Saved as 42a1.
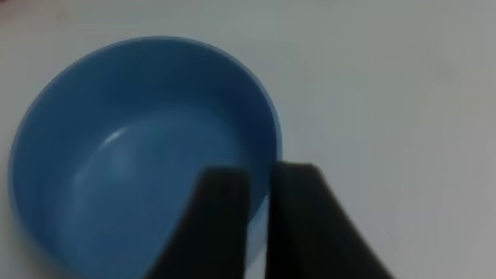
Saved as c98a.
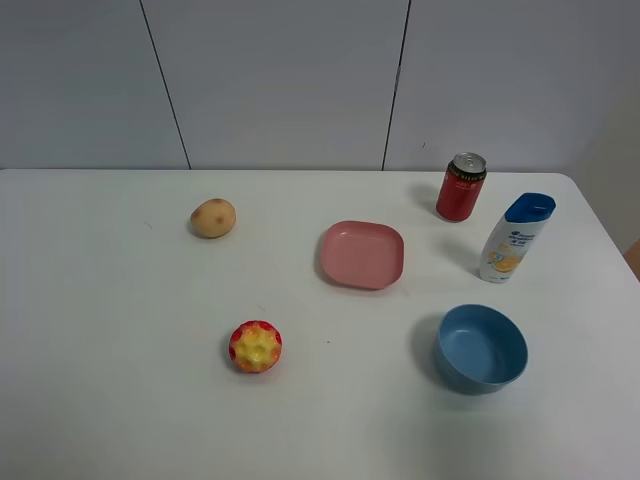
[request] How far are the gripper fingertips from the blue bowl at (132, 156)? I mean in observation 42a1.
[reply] 29.2cm.
